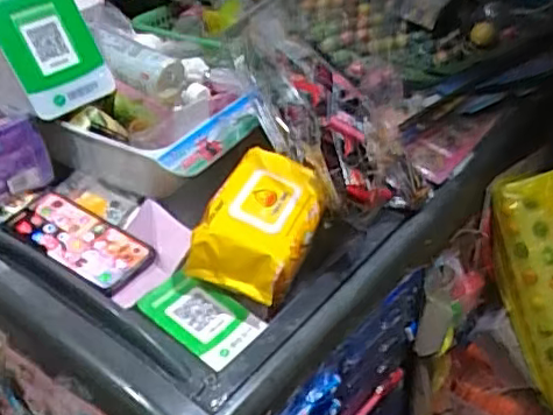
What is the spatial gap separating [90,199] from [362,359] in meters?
0.372

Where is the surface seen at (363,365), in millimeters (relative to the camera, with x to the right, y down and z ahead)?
(106, 192, 811)

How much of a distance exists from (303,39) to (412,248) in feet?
1.133

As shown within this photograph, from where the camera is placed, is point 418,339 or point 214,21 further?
point 214,21

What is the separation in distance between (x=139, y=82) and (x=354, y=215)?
12.08 inches

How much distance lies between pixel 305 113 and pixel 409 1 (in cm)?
47.5

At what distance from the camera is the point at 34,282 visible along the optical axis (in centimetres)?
72.0

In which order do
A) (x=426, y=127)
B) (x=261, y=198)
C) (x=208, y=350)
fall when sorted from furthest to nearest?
(x=426, y=127)
(x=261, y=198)
(x=208, y=350)

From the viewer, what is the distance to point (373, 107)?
923 mm

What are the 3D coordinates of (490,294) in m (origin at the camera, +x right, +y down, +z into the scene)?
(0.362, 0.147, 1.111)

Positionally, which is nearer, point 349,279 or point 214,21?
point 349,279

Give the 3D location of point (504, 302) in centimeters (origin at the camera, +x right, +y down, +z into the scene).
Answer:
(37.6, 15.6, 108.1)

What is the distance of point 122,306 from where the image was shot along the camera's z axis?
0.709 m

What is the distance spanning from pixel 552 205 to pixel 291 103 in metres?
0.480

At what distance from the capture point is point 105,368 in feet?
2.159

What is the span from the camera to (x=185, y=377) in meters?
0.655

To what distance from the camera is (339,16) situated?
1189 millimetres

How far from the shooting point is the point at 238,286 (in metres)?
0.712

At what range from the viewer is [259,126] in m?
0.853

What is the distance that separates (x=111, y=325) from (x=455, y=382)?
2.272 feet

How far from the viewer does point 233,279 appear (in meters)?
0.710

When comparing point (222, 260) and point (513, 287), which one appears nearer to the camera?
point (222, 260)

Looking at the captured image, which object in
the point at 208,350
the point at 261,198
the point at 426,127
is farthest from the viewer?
the point at 426,127
